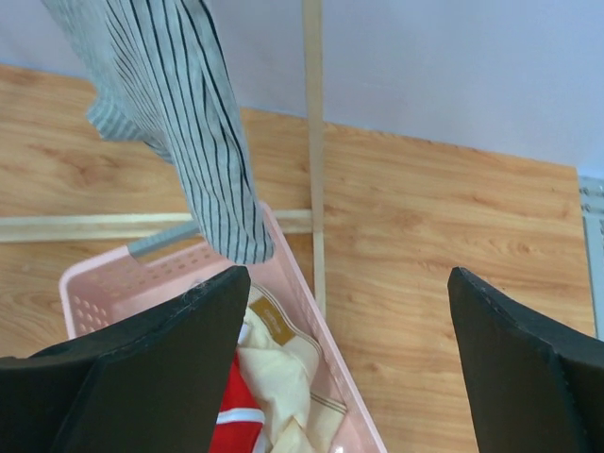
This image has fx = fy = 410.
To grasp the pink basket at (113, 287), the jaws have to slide left.
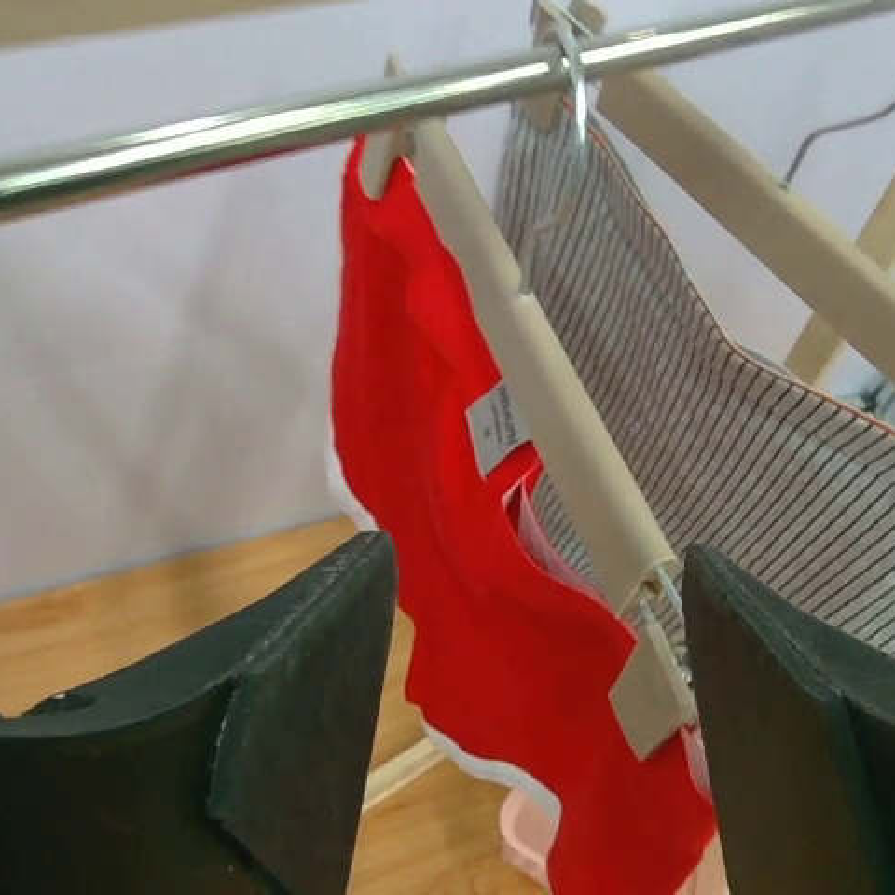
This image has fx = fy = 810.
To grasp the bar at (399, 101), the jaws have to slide left.
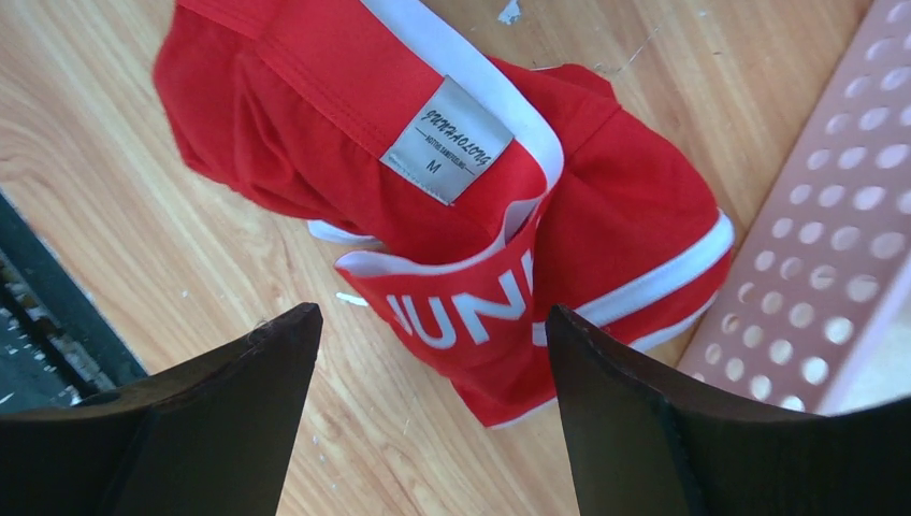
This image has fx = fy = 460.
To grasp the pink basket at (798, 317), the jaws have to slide right.
